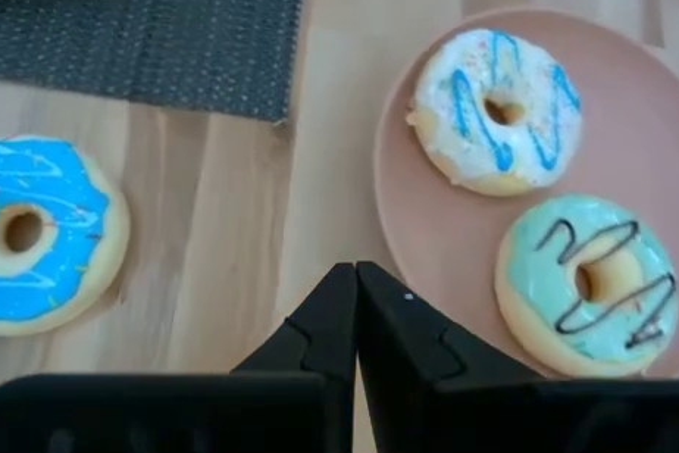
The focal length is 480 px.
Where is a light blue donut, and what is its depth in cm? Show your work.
Position in the image: (3, 174)
Edge pixels: (4, 142), (10, 320)
Size in pixels = sqrt((10 - 4)^2 + (320 - 142)^2) = 178 px
Real size ≈ 7.3 cm
Distance = focal length * real size / size in pixels = 480 * 7.3 / 178 = 19.7 cm
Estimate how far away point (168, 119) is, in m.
0.248
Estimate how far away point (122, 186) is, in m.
0.231
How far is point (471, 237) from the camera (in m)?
0.244
